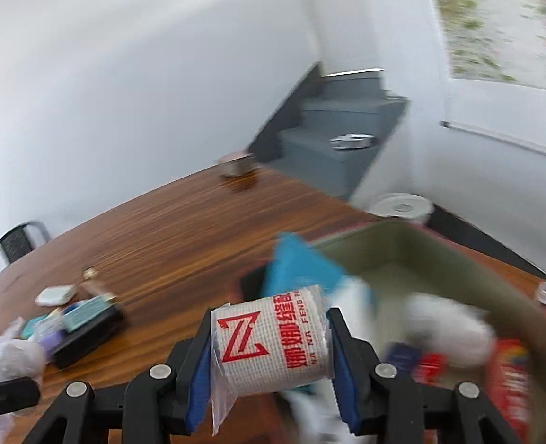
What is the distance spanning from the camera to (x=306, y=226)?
424 mm

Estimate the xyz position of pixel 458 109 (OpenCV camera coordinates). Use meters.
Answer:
(0.773, -0.488, 0.979)

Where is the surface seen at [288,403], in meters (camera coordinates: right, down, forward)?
(0.011, 0.128, 0.177)

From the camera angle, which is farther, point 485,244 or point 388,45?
point 388,45

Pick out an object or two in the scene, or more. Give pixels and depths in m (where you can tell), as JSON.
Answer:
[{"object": "red cardboard box", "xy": [513, 293], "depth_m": 0.151}, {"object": "blue cloth", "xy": [300, 269], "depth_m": 0.221}, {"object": "red can", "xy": [511, 381]}]

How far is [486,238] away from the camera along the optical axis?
1.033 m

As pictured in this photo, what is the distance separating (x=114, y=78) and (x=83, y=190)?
80.9cm

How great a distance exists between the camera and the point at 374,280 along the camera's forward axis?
0.922 ft

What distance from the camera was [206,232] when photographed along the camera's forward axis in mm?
491

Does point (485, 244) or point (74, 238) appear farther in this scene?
point (485, 244)

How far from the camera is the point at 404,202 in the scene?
1318 mm

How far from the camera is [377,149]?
1.360 metres

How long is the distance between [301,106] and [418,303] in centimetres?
211.5

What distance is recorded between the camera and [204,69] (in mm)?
1757

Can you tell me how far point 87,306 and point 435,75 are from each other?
1407mm

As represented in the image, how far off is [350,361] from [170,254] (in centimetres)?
41.7

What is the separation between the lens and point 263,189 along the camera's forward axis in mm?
609

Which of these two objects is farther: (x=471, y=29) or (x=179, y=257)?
(x=471, y=29)
